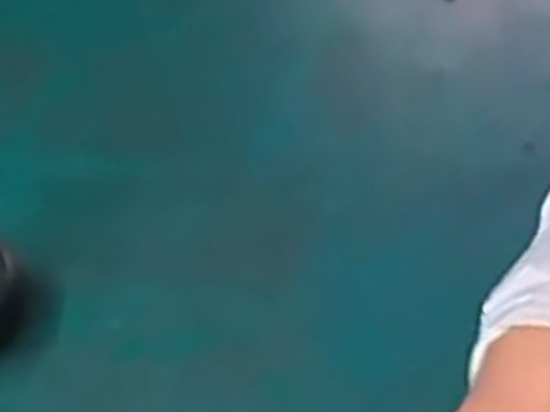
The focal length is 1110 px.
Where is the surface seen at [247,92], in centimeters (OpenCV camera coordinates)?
(-1.3, -5.3, 50.9)

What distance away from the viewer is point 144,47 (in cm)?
52.7

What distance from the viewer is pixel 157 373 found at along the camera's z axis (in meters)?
0.39

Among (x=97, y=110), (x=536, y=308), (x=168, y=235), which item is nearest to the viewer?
(x=536, y=308)

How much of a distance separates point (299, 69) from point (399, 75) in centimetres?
4.7

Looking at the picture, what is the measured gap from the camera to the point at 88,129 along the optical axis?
0.49m

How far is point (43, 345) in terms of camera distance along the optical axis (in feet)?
1.29

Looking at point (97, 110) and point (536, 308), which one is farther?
point (97, 110)

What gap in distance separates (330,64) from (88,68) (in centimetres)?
11.5

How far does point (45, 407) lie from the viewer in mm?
377

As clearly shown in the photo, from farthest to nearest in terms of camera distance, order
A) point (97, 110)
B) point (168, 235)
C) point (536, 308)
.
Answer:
point (97, 110) > point (168, 235) > point (536, 308)

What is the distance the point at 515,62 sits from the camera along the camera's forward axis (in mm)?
514

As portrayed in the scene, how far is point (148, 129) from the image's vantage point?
49.3 centimetres

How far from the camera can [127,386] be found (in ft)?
1.26

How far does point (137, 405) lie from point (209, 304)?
55 mm

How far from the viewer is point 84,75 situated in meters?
0.52

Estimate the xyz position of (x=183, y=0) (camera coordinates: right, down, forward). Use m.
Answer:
(-0.046, -0.102, 0.547)

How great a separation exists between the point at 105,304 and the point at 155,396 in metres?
0.05

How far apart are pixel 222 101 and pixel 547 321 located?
0.24 meters

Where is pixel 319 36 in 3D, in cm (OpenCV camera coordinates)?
(2.2, -8.2, 53.2)

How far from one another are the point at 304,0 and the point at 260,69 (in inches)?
2.33

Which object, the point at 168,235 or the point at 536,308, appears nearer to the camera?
the point at 536,308
